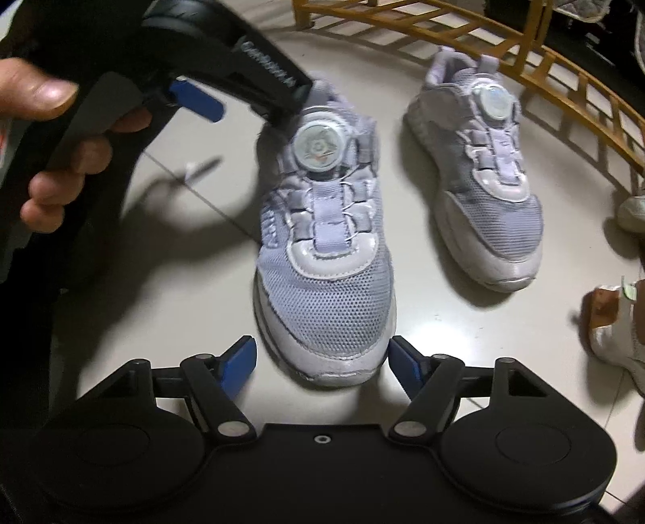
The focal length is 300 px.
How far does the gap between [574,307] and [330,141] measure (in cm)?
22.6

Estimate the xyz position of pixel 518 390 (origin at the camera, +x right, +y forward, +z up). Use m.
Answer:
(0.059, 0.073, -0.037)

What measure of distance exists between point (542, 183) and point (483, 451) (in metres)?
0.291

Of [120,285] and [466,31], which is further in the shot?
[466,31]

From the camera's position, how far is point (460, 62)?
0.184m

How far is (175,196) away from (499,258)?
271 millimetres

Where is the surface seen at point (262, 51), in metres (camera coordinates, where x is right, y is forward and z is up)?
(-0.022, 0.086, 0.078)

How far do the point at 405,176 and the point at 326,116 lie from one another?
0.132 m

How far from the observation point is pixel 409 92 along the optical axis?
0.971 ft

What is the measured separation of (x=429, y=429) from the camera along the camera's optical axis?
55mm

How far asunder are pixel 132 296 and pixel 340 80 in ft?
1.067

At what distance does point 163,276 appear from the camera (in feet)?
0.720

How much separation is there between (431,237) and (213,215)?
17.8 cm

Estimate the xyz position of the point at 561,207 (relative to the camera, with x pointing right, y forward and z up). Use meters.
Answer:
(0.229, 0.219, 0.059)

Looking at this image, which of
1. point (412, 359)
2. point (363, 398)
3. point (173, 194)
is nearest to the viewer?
point (412, 359)

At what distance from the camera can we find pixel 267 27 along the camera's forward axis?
428 millimetres

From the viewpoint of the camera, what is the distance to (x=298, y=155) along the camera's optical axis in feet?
0.451

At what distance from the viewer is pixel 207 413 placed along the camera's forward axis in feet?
0.198

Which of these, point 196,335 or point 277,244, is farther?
point 196,335

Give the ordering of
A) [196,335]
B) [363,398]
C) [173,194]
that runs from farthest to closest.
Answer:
[173,194], [196,335], [363,398]

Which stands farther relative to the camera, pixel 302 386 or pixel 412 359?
pixel 302 386

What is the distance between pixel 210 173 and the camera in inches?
10.36

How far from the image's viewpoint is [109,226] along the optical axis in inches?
9.84
